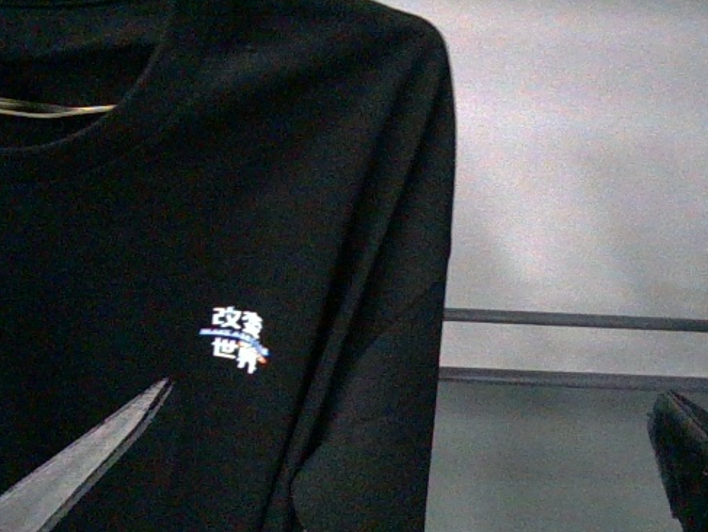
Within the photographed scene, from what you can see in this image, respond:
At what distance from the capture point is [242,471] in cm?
35.1

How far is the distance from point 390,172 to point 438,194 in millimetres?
30

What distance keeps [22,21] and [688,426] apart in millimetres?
281

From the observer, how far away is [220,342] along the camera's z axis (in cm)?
33.0

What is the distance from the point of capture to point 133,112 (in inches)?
9.76

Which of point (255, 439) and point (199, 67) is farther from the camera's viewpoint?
point (255, 439)

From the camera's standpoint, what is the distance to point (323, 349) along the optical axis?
0.329 m

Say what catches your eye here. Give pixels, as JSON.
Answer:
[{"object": "thin wire hanger", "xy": [25, 105]}]

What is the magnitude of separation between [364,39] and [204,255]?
135 millimetres

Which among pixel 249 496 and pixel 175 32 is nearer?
pixel 175 32

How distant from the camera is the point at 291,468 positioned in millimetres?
349

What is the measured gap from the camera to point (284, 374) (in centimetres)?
33.4

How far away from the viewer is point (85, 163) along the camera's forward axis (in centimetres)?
26.1

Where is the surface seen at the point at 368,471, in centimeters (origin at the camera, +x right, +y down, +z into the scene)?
(0.8, 11.8, 32.8)

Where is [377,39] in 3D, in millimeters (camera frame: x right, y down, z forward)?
(11, -102, 267)

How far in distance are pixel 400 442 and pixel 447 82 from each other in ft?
0.643

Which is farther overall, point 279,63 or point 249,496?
point 249,496

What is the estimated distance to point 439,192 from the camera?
0.997ft
